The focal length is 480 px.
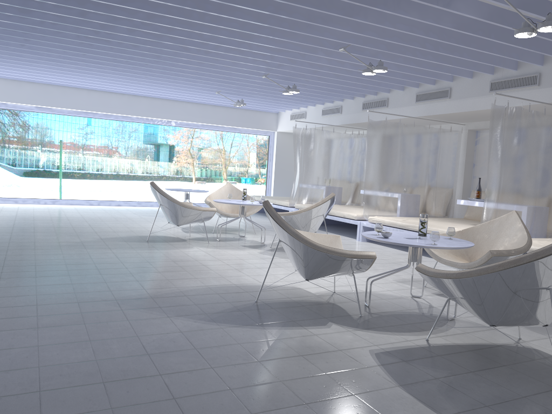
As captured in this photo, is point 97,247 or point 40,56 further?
point 40,56

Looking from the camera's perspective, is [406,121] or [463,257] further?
[406,121]

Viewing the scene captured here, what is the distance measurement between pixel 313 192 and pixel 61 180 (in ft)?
20.7

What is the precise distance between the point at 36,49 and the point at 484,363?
6.82 m

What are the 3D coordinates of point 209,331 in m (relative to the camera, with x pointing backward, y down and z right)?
(-2.84, 0.74, -0.39)

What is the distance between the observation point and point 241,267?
4.76 metres

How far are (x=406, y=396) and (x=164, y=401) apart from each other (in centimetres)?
106

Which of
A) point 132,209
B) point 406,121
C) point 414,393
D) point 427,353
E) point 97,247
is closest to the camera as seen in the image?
point 414,393

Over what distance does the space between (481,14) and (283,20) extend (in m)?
1.90

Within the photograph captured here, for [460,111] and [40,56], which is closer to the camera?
[460,111]

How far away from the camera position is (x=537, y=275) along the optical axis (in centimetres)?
236

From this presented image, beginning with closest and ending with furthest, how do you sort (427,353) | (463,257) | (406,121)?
1. (427,353)
2. (463,257)
3. (406,121)

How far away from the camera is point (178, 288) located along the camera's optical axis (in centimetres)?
379

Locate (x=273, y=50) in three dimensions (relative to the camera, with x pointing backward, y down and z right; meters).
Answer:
(-6.07, -1.98, -0.04)

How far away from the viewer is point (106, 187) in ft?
39.4

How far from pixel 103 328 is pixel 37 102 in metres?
8.27

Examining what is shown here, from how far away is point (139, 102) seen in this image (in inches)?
412

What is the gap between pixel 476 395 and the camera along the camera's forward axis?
2.19 m

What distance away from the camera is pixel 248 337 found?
2781 millimetres

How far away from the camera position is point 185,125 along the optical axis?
36.5ft

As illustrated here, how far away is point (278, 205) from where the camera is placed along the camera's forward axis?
9.89 m

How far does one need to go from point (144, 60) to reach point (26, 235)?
3.00 m

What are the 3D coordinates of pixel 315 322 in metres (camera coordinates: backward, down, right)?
(-3.14, 0.76, 0.26)
